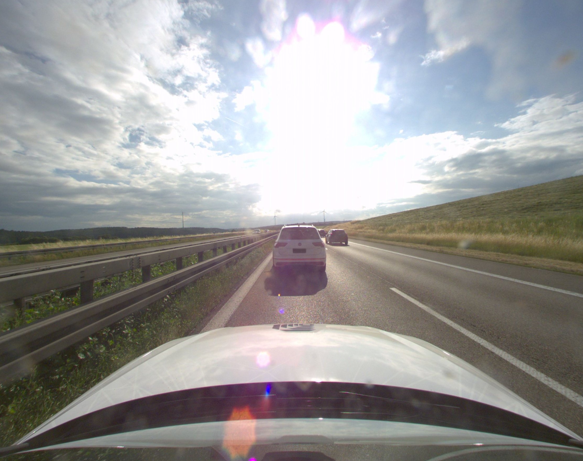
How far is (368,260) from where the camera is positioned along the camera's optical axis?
11993mm

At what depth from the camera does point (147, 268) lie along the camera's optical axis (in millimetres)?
4452

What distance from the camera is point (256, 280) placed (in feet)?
24.7

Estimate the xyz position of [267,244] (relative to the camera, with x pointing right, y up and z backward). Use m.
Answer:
(-1.74, -1.02, -18.31)

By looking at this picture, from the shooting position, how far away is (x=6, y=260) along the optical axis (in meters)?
14.3

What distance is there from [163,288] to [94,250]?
20948 millimetres

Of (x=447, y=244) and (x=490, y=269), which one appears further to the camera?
(x=447, y=244)

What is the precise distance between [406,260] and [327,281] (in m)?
6.16

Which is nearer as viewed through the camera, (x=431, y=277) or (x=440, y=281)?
(x=440, y=281)

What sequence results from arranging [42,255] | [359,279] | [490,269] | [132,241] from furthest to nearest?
[132,241]
[42,255]
[490,269]
[359,279]

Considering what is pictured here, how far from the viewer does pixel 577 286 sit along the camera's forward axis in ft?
21.1

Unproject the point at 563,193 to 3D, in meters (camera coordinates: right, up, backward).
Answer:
(54.55, 7.41, -51.36)

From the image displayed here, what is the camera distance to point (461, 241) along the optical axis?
19212 mm

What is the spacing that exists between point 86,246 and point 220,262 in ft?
60.4

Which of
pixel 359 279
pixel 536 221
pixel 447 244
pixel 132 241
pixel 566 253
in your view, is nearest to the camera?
pixel 359 279

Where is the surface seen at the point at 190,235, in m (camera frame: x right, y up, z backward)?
(-16.40, -0.82, -40.96)

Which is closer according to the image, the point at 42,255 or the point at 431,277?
the point at 431,277

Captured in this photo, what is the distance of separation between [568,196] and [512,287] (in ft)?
197

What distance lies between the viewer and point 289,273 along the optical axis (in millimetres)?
8529

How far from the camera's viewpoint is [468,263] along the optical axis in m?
10.8

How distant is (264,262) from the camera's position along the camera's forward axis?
1133 cm

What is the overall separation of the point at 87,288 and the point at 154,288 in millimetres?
940

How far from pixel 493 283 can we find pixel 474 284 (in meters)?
0.57
